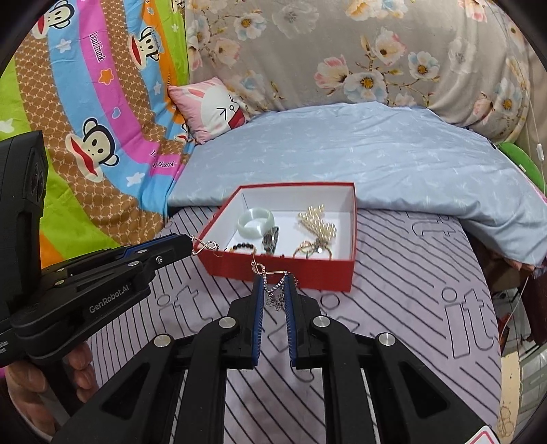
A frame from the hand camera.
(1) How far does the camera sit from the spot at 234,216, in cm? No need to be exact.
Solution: Roughly 41 centimeters from the viewpoint.
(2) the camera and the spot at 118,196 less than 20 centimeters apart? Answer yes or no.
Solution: no
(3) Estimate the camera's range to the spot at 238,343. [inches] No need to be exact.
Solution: Close to 3 inches.
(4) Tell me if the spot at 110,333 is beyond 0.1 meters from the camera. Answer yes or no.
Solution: yes
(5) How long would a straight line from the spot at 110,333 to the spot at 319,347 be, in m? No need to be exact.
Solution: approx 0.40 meters
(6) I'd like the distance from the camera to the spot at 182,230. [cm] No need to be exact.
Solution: It's about 46 centimeters away.
